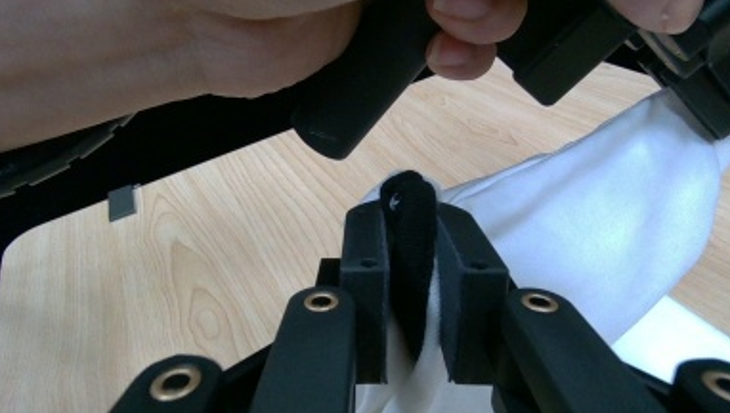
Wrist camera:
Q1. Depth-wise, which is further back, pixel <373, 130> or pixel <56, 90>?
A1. pixel <373, 130>

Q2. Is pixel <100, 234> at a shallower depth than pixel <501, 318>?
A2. no

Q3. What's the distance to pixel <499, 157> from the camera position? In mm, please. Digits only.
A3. 348

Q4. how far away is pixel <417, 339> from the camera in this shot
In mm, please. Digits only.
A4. 90

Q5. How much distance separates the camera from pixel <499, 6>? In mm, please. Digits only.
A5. 104

